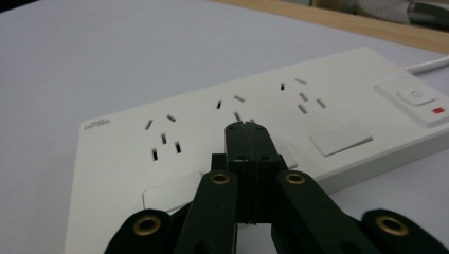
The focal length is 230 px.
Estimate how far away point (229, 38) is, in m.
0.25
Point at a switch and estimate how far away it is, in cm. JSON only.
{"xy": [348, 134], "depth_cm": 11.9}
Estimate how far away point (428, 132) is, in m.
0.12
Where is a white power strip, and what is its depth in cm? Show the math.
Position in the image: (354, 119)
Edges: (72, 191), (442, 94)
Apparent size = sqrt((442 - 72)**2 + (191 - 94)**2) = 383 px
Physical size ~ 20.9 cm
Depth = focal length * physical size / apparent size = 230 * 20.9 / 383 = 12.6 cm
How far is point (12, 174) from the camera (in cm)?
14.9
